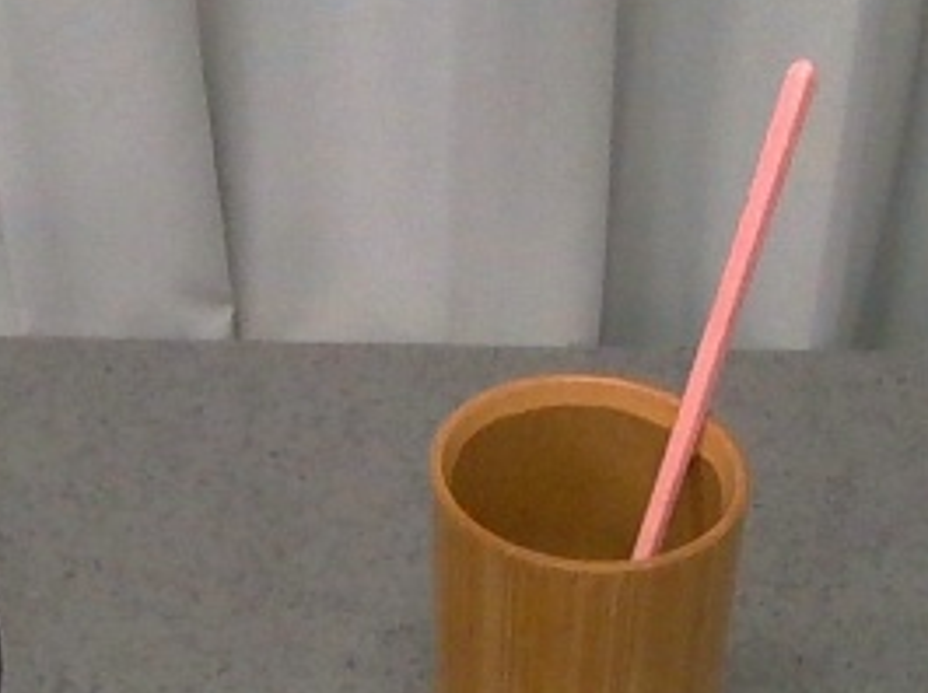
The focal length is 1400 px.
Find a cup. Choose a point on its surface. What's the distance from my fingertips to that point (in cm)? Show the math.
Where the fingertips would meet: pixel (537, 610), depth ≈ 10.0 cm
Cup: pixel (579, 656), depth ≈ 34.4 cm
Ahead = object depth − fingertip depth = 34.4 − 10.0 = 24.4 cm
Right of the fingertips ≈ 3.0 cm
Down from the fingertips ≈ 6.6 cm
Straight-line distance = √(ahead² + right² + down²) = √(24.4² + 3.0² + 6.6²) = 25.5 cm
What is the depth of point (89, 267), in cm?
63.3
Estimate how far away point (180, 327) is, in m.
0.653
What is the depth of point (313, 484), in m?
0.559
